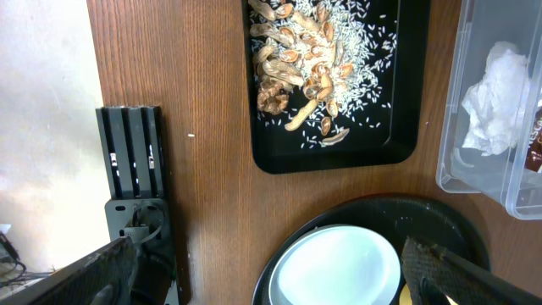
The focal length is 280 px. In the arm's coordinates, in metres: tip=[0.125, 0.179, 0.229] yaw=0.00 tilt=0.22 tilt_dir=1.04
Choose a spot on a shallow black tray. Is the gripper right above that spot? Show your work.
Shallow black tray: at (371, 146)
Spot straight below the gripper: (247, 129)
Gap right in the image ≈ 0.156 m
Gap up in the image ≈ -0.024 m
Image right, in the arm's axes = (cos(yaw), sin(yaw)) = (cos(0.00), sin(0.00)) = (1.000, 0.000)
Image up, in the arm's axes = (-sin(yaw), cos(yaw)) = (0.000, 1.000)
Move = gap right × image right + gap up × image up = 0.156 × (1.000, 0.000) + (-0.024) × (0.000, 1.000) = (0.156, -0.024) m
Target = tip + move = (0.125, 0.179) + (0.156, -0.024) = (0.281, 0.155) m
Length of the move = √(0.156² + (-0.024)²) = 0.158 m
Lined up (within 0.02 m)? 0.158 ≥ 0.02, so no
